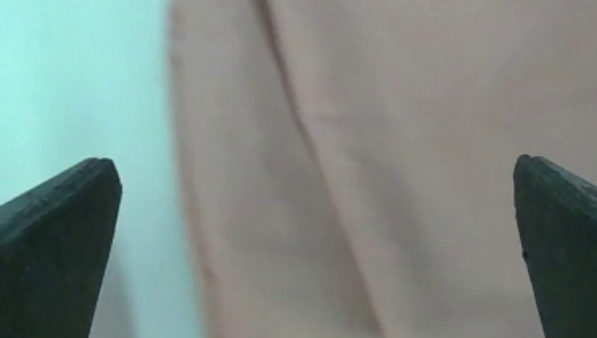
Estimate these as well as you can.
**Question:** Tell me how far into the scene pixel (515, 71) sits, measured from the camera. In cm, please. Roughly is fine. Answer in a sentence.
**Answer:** It's roughly 30 cm from the lens.

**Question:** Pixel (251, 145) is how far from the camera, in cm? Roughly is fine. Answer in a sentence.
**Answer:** I'd estimate 30 cm.

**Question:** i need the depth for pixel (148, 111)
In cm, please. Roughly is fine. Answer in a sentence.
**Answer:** Its depth is about 33 cm.

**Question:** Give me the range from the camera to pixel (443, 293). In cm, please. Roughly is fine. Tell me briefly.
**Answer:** About 27 cm.

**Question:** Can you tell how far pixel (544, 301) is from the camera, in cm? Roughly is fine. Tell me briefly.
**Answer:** 13 cm.

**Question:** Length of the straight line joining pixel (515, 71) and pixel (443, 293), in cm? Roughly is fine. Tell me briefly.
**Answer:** Roughly 10 cm.

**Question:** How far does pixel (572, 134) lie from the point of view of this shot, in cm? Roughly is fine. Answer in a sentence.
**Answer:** The depth is 29 cm.

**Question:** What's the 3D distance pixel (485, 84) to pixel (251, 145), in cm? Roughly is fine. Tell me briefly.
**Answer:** About 10 cm, straight-line.

